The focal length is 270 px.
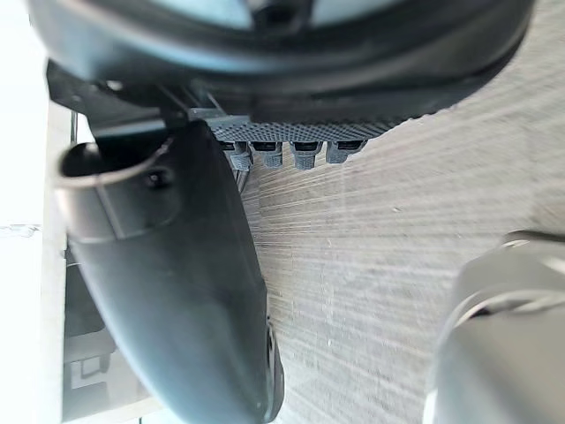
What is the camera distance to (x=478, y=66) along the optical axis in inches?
2.33

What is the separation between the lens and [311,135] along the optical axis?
0.097 metres

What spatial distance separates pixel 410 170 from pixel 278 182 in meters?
0.559

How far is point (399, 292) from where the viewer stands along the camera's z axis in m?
0.682

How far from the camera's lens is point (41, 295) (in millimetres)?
698

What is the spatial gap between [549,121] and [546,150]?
51mm

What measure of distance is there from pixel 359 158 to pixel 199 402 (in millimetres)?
782

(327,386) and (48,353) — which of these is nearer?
(48,353)

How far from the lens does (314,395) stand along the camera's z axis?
0.918 meters

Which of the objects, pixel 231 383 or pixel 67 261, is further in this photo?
pixel 67 261

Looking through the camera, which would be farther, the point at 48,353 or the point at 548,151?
the point at 48,353

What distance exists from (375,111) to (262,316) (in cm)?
6.4

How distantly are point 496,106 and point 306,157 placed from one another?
23.20 inches

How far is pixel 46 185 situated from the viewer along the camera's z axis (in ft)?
2.365

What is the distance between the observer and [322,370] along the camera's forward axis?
34.98 inches

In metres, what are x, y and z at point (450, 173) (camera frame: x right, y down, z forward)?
(0.364, -0.097, 0.588)

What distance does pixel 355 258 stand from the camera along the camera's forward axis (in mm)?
789

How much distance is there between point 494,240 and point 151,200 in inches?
25.52

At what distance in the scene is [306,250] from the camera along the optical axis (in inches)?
37.64

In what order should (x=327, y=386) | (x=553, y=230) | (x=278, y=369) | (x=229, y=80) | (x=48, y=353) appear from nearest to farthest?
(x=229, y=80), (x=278, y=369), (x=553, y=230), (x=48, y=353), (x=327, y=386)

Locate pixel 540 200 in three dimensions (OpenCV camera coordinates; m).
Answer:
(0.456, -0.032, 0.471)

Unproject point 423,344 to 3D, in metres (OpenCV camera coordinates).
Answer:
(0.325, 0.301, 0.634)

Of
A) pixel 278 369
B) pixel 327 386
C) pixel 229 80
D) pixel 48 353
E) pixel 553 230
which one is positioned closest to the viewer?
pixel 229 80
